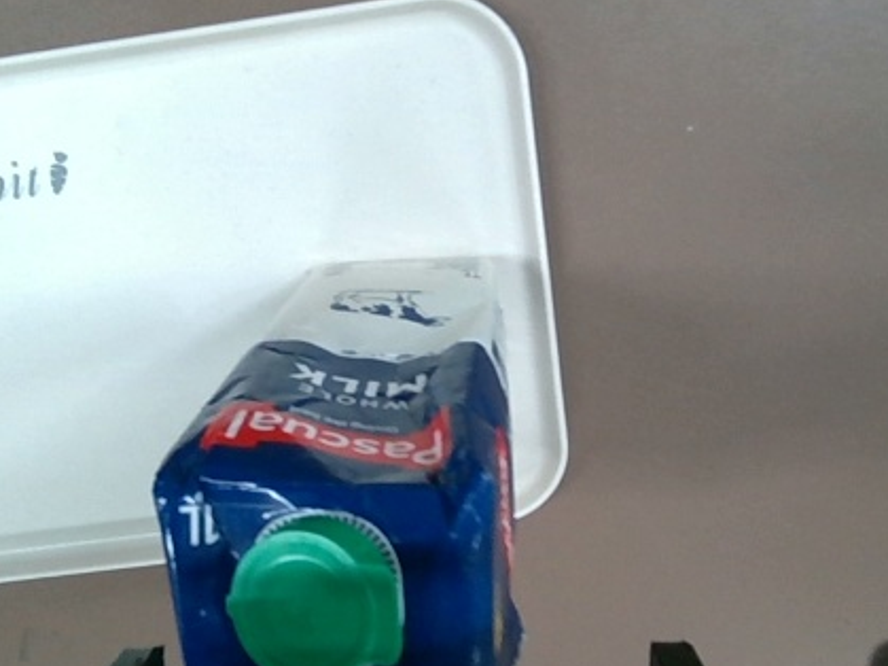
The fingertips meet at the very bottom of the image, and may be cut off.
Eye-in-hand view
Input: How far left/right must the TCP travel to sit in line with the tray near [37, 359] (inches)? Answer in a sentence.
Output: Measured left/right from the fingertips, the tray near [37, 359] sits 6.8 inches left.
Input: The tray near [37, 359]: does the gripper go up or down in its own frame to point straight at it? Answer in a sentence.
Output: In gripper coordinates, the vertical direction toward the tray near [37, 359] is up.
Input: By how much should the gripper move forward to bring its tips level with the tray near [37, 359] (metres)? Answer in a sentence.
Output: Moving straight along its axis, the tool tip reaches the level of the tray near [37, 359] after 0.196 metres.
